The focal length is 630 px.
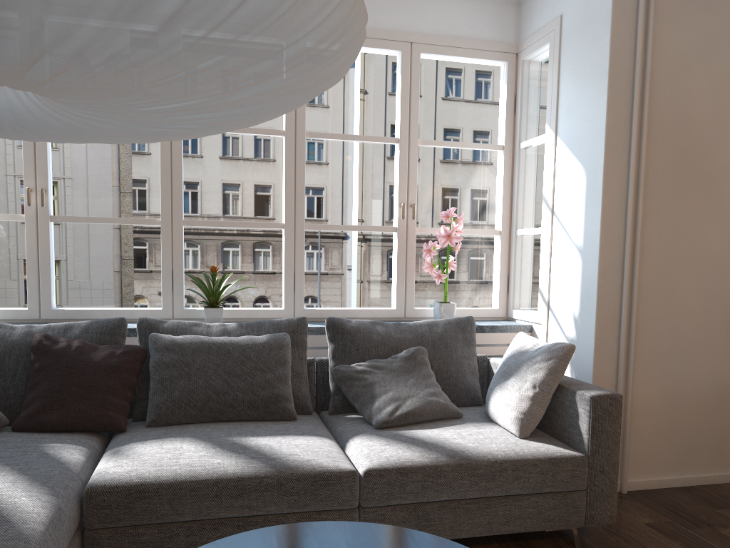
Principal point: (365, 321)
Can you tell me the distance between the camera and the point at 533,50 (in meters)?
3.73

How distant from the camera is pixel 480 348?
371 cm

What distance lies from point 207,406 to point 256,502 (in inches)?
27.1

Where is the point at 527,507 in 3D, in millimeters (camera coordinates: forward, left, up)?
(2504, -644, -739)

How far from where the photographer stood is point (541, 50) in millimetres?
15752

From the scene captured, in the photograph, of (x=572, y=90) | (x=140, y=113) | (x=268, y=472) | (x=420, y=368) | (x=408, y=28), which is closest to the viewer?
(x=140, y=113)

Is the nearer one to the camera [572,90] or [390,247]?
[572,90]

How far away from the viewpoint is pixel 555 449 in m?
2.59

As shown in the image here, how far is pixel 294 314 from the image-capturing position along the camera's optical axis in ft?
12.3

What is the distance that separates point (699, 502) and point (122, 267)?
57749 millimetres

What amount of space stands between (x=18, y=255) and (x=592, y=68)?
6028cm

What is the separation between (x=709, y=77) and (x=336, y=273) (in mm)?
53698

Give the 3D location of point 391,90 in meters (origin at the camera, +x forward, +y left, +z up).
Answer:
(52.54, -2.17, 19.25)

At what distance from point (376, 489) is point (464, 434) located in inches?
21.3

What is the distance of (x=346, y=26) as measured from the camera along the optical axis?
110 centimetres

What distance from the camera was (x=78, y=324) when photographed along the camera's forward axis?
2941 mm

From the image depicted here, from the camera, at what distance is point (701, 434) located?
3.38m

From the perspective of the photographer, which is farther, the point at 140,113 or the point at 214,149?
the point at 214,149

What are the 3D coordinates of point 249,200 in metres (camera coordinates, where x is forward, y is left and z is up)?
(56.80, 10.37, 10.86)

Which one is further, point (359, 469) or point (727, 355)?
point (727, 355)

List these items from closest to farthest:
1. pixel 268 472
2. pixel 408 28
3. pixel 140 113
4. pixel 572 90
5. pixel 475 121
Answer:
1. pixel 140 113
2. pixel 268 472
3. pixel 572 90
4. pixel 408 28
5. pixel 475 121

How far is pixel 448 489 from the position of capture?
241 cm

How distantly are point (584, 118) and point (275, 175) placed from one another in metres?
55.3
